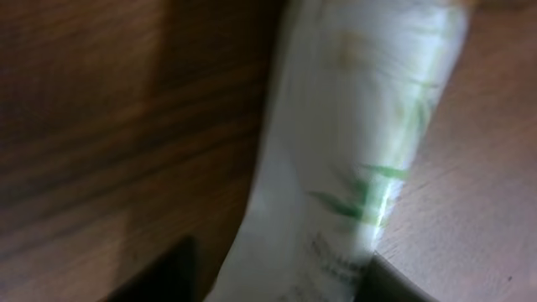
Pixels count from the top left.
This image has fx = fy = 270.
(1) Given the gripper's current pointing direction, how far ahead of the fingertips is the white pouch at 367,53, in cm? No need to be exact.
Solution: 6
(2) State whether the white pouch at 367,53 appears left or right of the gripper.
Solution: right
